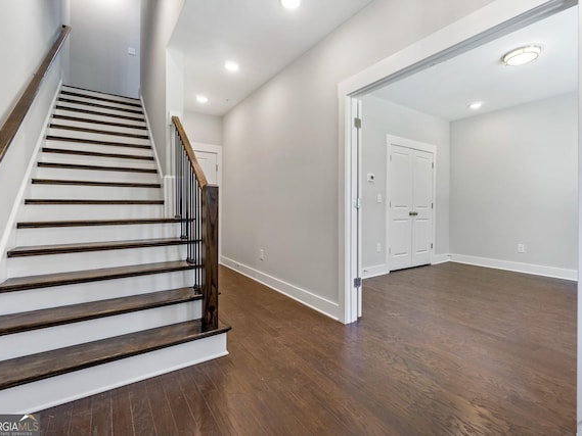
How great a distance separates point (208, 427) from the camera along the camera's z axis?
1347mm

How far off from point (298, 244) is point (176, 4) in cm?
252

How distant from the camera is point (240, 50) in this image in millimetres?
2926

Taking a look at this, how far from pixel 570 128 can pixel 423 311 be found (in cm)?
353

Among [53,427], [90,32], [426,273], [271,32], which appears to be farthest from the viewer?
[90,32]

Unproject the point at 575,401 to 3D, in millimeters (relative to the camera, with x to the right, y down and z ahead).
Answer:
(1491, 964, 1440)

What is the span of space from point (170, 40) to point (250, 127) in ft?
4.98

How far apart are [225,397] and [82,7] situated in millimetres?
6984

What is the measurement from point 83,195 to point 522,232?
5.74 metres

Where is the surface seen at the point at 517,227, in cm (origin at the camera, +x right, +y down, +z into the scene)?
(356, 14, 436)

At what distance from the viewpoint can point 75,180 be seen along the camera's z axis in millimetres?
2800

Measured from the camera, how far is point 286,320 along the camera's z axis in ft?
8.44

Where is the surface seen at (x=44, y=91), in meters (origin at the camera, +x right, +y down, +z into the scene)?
(-2.46, -1.27, 2.97)

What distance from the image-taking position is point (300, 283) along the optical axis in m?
3.11

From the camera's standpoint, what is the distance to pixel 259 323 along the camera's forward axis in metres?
2.51

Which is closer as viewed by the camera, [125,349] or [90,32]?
[125,349]

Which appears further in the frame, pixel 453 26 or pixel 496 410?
pixel 453 26

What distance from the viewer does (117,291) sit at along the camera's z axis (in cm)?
206

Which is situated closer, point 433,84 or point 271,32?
point 271,32

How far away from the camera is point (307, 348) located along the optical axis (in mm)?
2050

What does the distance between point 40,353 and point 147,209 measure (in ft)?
4.80

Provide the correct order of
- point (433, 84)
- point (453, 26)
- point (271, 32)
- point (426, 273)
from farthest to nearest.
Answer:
point (426, 273) → point (433, 84) → point (271, 32) → point (453, 26)

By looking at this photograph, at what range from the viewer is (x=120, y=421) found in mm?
1392
